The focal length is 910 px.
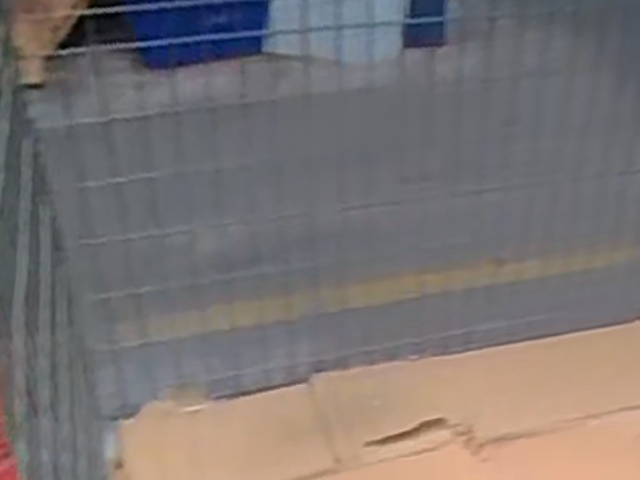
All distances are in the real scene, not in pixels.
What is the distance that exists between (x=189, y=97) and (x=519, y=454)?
1.596 meters

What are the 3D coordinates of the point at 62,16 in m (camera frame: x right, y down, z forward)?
(-0.353, -0.305, 1.325)

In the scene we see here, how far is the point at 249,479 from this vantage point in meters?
1.480

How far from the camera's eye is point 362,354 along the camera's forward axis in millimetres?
1649

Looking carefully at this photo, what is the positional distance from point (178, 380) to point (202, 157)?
0.439 metres

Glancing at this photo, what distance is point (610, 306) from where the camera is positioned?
65.49 inches

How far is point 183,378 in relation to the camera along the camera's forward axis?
62.96 inches

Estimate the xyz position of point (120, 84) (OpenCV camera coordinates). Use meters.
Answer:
(-0.505, -0.391, 2.422)

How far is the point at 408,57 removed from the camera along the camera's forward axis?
6.558 feet

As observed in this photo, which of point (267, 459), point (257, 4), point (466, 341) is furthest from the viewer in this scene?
point (466, 341)

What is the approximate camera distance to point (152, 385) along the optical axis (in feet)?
5.347

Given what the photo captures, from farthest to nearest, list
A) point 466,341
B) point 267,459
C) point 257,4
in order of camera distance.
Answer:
point 466,341 → point 267,459 → point 257,4

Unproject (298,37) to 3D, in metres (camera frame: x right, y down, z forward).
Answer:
(-0.028, -0.287, 1.342)

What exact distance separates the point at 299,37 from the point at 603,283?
0.726 metres

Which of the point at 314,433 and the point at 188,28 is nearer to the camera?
the point at 188,28

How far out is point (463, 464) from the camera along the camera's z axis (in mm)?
1270

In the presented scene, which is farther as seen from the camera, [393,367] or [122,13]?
[393,367]

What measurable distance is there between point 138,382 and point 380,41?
0.718 metres

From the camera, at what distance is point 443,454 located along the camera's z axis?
1269 mm

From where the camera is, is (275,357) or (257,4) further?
(275,357)

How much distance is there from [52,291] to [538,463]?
0.778 metres

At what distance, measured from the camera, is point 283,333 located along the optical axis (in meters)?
1.622

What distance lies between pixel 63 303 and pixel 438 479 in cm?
63.6
